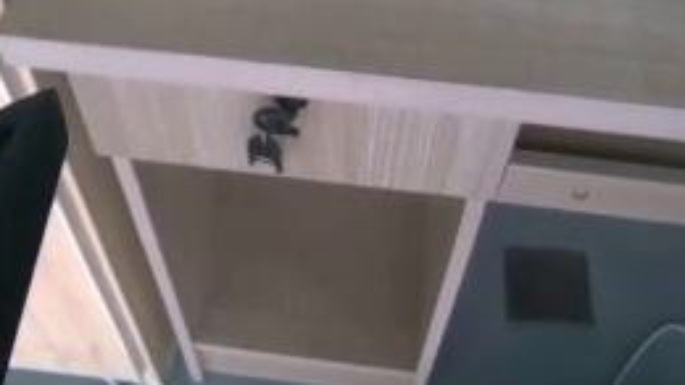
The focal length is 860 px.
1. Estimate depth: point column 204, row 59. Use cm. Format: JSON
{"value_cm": 49.7}
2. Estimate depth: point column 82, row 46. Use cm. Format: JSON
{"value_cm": 50.1}
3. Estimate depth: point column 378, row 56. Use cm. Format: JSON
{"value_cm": 50.3}
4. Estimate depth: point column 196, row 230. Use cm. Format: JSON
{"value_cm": 94.7}
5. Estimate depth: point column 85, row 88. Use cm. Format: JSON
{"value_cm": 56.3}
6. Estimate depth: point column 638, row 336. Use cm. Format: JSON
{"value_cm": 118.8}
